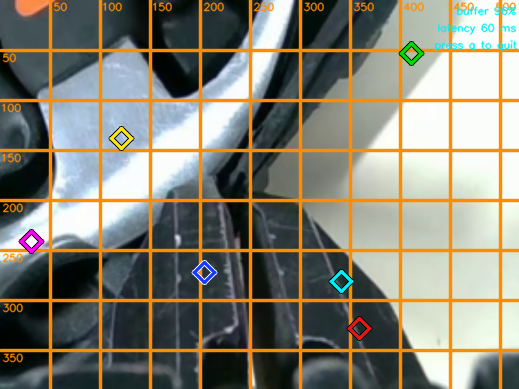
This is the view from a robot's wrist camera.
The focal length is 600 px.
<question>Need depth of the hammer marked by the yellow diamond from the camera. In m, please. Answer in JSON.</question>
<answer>{"value_m": 0.109}</answer>
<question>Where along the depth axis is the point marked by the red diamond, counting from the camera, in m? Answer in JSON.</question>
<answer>{"value_m": 0.068}</answer>
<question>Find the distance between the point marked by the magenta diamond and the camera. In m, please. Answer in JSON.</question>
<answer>{"value_m": 0.109}</answer>
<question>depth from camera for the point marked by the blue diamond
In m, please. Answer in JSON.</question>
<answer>{"value_m": 0.072}</answer>
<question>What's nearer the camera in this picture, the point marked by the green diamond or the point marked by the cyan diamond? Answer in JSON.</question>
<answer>{"value": "point marked by the cyan diamond"}</answer>
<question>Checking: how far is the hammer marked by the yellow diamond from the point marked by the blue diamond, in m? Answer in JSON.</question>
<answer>{"value_m": 0.046}</answer>
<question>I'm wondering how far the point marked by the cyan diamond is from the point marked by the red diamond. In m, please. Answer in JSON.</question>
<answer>{"value_m": 0.007}</answer>
